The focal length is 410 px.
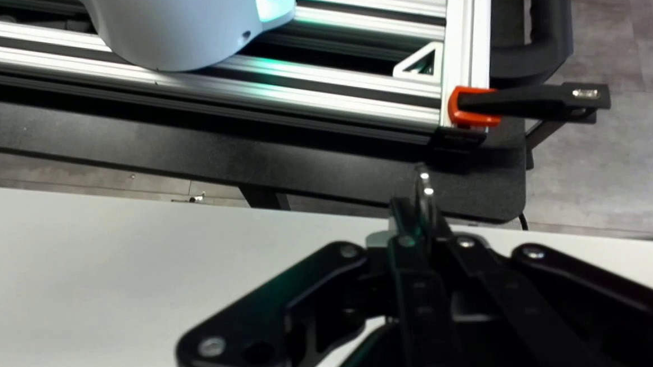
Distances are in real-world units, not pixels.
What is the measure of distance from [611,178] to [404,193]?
1.198 meters

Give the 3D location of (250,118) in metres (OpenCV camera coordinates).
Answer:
(-0.063, -0.054, 0.344)

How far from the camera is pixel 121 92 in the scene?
338mm

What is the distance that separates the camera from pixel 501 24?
1.253ft

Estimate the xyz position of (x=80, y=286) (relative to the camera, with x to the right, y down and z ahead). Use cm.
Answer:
(-15.7, 6.6, 26.9)

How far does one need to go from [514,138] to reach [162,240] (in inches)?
11.35

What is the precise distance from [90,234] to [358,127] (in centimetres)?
20.5

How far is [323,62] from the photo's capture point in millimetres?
364

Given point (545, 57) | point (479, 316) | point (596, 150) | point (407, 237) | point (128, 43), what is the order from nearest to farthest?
1. point (479, 316)
2. point (407, 237)
3. point (128, 43)
4. point (545, 57)
5. point (596, 150)

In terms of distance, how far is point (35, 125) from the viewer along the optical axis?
348 millimetres

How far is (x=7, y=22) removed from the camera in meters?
0.335

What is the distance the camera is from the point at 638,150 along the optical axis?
125.5 cm

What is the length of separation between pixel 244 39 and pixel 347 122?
0.342 ft

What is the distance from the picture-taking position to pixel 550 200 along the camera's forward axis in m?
1.207

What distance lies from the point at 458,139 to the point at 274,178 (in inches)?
5.84

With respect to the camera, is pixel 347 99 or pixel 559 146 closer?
pixel 347 99

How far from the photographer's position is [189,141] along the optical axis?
0.343 meters

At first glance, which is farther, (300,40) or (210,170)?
(300,40)

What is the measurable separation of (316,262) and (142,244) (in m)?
0.201

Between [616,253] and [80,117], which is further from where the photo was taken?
[80,117]

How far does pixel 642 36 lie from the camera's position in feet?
4.516

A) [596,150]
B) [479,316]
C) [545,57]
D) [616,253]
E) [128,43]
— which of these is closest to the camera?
[479,316]

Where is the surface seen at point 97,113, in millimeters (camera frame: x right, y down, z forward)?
(-192, -58, 350)
